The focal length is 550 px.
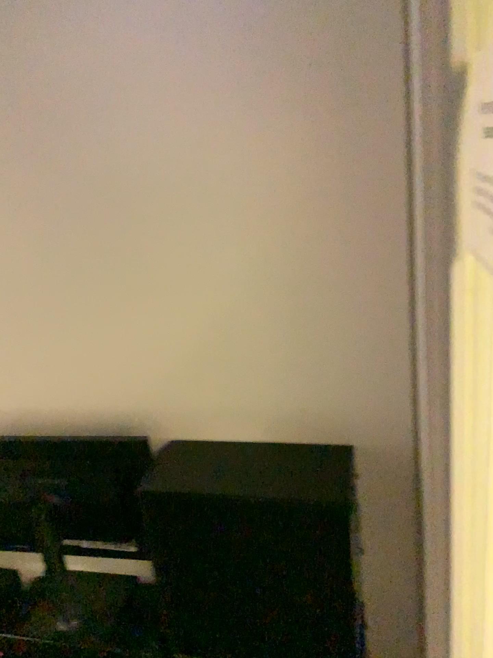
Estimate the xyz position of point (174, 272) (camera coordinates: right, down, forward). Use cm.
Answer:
(-16, -11, 122)

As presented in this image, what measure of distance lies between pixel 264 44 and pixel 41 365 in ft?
3.02

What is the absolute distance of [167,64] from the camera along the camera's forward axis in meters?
1.08

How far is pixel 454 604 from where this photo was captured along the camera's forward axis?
82 cm

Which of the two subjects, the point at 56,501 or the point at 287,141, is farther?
the point at 56,501

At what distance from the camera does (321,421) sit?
1262mm

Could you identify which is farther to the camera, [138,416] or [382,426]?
[138,416]

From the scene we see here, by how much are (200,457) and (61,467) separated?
1.27 ft

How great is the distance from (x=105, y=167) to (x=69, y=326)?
1.31 feet

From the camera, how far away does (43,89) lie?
1.15 metres

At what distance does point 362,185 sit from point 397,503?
0.74m

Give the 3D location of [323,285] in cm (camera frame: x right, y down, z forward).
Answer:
(16, -8, 115)

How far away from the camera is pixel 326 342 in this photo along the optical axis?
120 centimetres

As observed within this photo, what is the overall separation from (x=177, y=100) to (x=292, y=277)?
427 mm

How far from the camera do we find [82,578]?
60.7 inches

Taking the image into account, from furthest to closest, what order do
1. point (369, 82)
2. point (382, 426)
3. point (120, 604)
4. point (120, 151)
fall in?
point (120, 604), point (382, 426), point (120, 151), point (369, 82)

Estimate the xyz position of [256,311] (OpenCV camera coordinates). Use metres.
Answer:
(0.03, -0.02, 1.21)

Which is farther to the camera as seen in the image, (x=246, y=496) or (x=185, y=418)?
(x=185, y=418)

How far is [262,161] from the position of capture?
3.60 feet

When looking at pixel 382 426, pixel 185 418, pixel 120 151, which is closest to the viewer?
pixel 120 151

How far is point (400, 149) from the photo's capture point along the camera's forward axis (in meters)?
1.03

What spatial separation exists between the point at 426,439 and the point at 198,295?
57 centimetres

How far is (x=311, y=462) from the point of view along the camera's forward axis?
1216 mm
